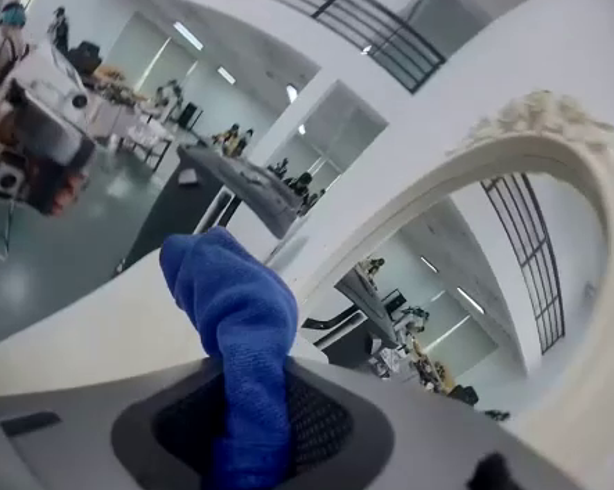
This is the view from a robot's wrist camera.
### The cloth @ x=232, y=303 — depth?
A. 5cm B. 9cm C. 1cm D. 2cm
B

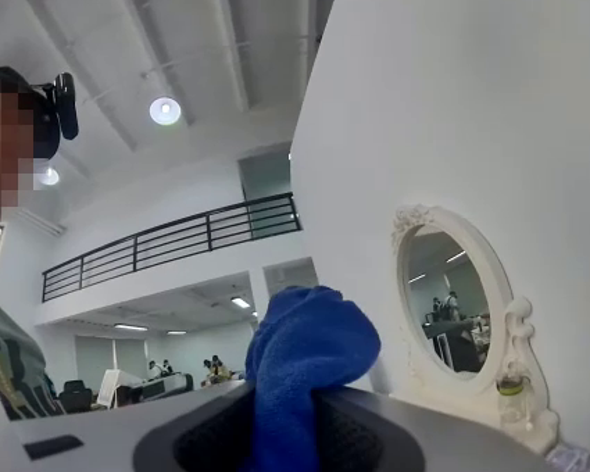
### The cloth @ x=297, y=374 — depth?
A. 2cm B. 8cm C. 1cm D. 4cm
B

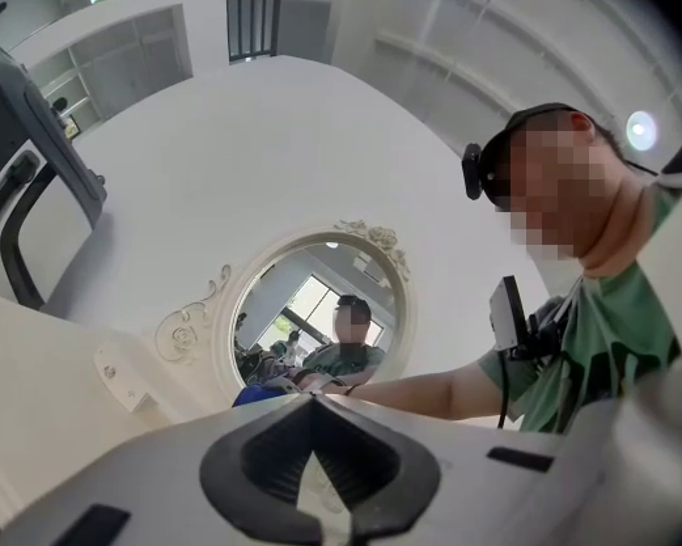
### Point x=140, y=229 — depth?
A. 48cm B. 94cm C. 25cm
A

